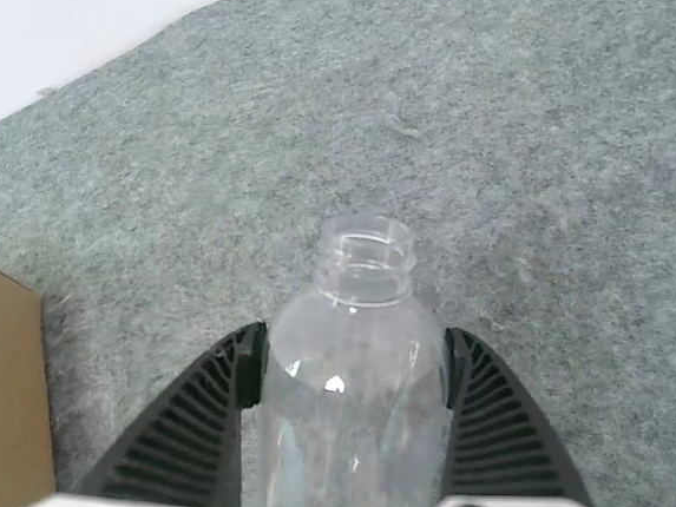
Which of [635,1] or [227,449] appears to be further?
[635,1]

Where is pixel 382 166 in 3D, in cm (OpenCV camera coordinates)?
(2.4, -4.7, 28.6)

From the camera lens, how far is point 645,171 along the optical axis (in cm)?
24.0

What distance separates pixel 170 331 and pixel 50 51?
280mm

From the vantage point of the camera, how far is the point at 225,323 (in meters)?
0.266

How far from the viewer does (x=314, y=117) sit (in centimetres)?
31.9

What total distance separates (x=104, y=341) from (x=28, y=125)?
0.216 metres

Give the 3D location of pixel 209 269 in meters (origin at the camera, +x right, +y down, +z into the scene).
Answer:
(-0.069, 0.009, 0.286)

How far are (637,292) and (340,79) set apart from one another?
0.206 m

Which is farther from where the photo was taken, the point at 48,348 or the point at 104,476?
the point at 48,348

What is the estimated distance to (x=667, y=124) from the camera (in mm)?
248

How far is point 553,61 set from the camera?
11.27 inches

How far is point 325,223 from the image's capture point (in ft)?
0.913

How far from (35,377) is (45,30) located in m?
0.277

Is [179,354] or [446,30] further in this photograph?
[446,30]

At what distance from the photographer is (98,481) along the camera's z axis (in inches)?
3.24

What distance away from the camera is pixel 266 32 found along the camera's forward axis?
0.374 metres

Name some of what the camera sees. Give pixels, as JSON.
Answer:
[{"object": "clear bottle", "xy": [361, 328]}]
